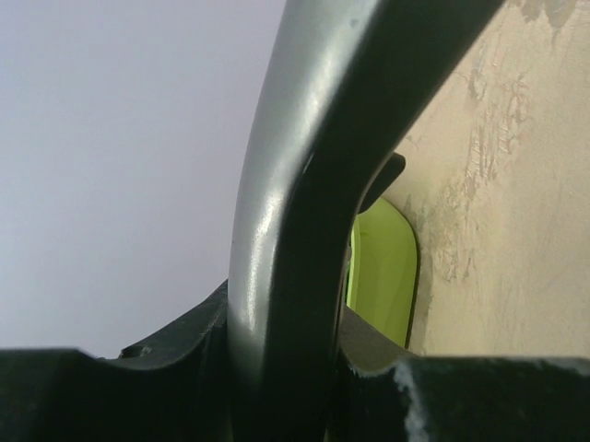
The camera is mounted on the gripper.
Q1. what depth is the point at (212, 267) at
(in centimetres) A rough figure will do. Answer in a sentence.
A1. Measured from the camera, the point at (212, 267) is 63 centimeters away.

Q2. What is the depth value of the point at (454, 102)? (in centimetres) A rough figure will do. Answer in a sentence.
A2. The point at (454, 102) appears at a camera distance of 32 centimeters.

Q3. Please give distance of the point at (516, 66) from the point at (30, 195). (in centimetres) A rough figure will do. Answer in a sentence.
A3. The Euclidean distance from the point at (516, 66) to the point at (30, 195) measures 67 centimeters.

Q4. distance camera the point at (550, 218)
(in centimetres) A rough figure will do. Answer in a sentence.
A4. The camera is separated from the point at (550, 218) by 21 centimeters.

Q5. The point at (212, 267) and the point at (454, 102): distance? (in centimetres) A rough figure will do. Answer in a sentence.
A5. The segment joining the point at (212, 267) and the point at (454, 102) has a length of 47 centimeters.

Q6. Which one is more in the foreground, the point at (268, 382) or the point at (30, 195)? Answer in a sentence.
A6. Looking at the point at (268, 382) and the point at (30, 195), what sits nearer the lens is the point at (268, 382).

